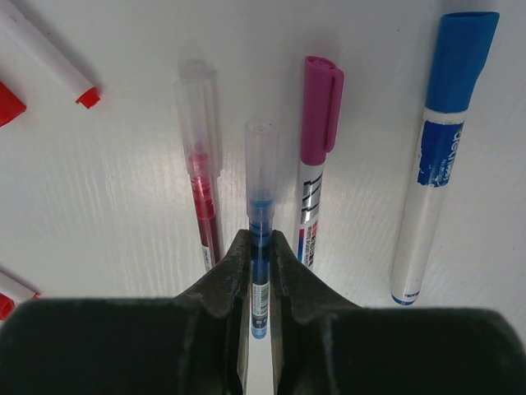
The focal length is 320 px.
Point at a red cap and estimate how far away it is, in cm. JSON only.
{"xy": [11, 107], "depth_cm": 13.4}
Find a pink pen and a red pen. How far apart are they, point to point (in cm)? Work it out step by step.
Pink pen: pixel (324, 77), depth ≈ 11.5 cm
Red pen: pixel (194, 98), depth ≈ 13.1 cm
Offset in the image plane ≈ 5.0 cm
Depth offset = 13.1 − 11.5 = 1.6 cm
Total distance = √(offset in the image plane² + depth offset²) = √(5.0² + 1.6²) = 5.2 cm
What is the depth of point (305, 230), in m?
0.159
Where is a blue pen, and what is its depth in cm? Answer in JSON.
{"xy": [260, 132], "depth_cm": 13.5}
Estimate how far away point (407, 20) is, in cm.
11.1
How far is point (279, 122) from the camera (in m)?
0.135
